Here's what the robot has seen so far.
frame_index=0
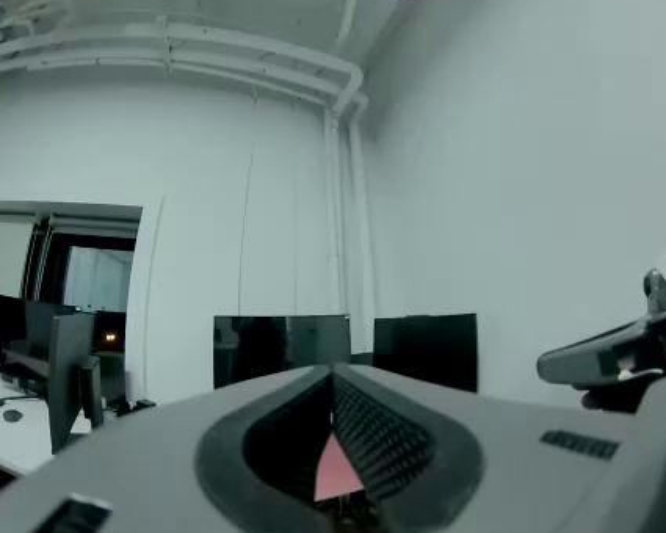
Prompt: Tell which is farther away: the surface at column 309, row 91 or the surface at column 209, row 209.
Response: surface at column 309, row 91

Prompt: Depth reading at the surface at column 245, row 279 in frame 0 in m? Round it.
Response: 1.2

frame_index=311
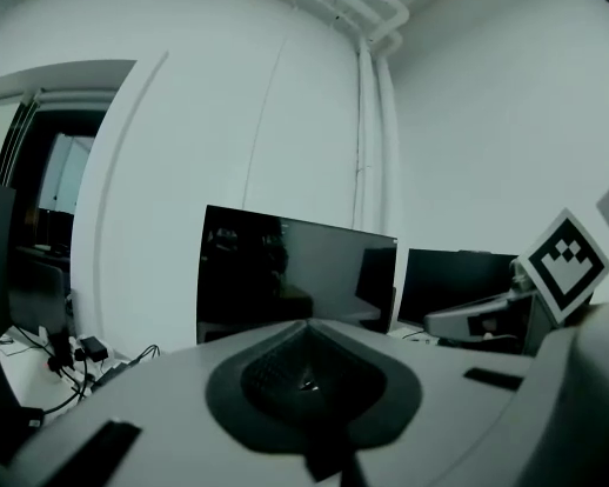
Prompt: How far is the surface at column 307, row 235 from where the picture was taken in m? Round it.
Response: 0.5

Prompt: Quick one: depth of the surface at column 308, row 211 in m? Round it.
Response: 0.7

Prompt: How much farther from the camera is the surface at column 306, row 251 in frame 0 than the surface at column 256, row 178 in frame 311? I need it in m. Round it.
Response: 0.8

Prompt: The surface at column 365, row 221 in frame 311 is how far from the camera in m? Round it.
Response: 0.8

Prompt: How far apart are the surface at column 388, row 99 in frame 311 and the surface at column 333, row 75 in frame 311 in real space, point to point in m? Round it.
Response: 0.4

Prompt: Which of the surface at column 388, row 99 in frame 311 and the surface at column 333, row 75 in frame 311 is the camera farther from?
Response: surface at column 388, row 99 in frame 311

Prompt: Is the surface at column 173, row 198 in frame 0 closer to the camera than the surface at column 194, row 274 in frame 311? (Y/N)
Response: N.

